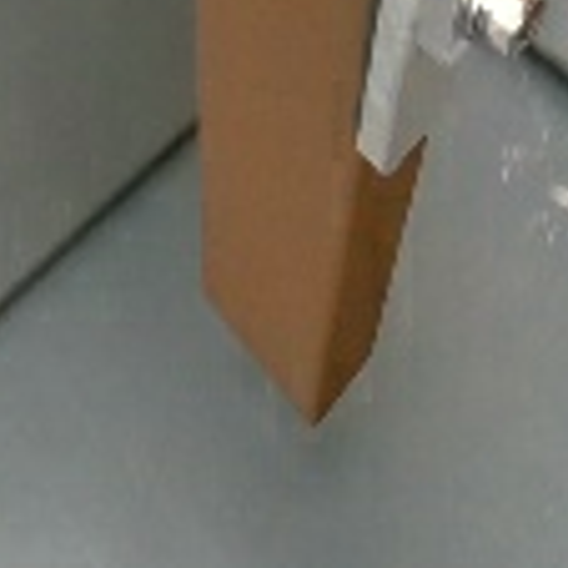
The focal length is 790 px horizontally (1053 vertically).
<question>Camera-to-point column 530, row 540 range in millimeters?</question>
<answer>275 millimeters</answer>
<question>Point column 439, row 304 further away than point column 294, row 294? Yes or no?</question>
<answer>Yes</answer>
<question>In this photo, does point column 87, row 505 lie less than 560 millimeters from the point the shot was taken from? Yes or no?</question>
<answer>Yes</answer>
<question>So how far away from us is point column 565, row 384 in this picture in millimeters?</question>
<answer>298 millimeters</answer>
